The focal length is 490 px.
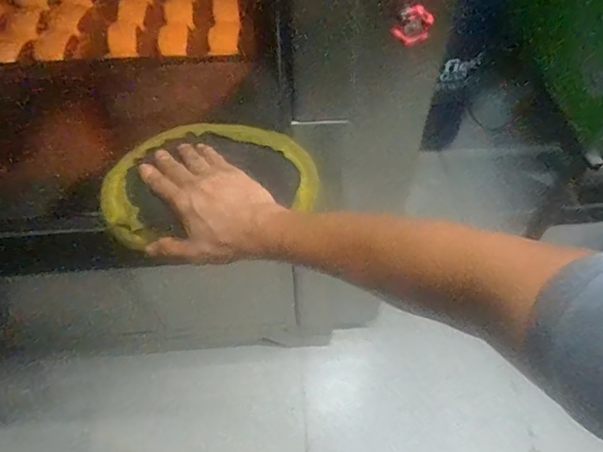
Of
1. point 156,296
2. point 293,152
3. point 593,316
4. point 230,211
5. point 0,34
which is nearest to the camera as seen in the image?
point 593,316

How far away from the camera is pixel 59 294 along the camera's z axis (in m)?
1.355

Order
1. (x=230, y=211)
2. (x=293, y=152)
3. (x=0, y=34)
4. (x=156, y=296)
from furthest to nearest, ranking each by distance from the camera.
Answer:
1. (x=156, y=296)
2. (x=0, y=34)
3. (x=293, y=152)
4. (x=230, y=211)

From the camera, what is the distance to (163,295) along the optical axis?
4.583 feet

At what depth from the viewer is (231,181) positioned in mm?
500

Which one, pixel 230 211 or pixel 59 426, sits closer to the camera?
pixel 230 211

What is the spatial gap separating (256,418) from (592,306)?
121.1cm

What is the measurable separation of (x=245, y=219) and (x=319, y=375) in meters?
0.972

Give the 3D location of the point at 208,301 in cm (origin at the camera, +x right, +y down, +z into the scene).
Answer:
(-26.5, 21.6, 139.6)

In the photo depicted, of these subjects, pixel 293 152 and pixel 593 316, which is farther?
pixel 293 152

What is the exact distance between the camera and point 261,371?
1364 mm

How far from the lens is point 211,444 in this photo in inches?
50.54

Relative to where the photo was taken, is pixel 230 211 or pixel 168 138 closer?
pixel 230 211

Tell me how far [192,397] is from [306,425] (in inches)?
12.63

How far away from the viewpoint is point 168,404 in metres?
1.341

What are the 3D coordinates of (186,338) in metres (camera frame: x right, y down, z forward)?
(-0.336, 0.328, 1.433)

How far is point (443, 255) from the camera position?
0.990ft

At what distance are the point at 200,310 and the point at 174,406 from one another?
0.263 metres

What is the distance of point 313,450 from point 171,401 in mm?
408

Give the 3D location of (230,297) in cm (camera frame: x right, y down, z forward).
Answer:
(-20.1, 20.1, 138.0)

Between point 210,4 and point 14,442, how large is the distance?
3.877 ft

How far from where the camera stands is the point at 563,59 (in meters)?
0.496

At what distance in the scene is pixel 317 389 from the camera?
1326mm
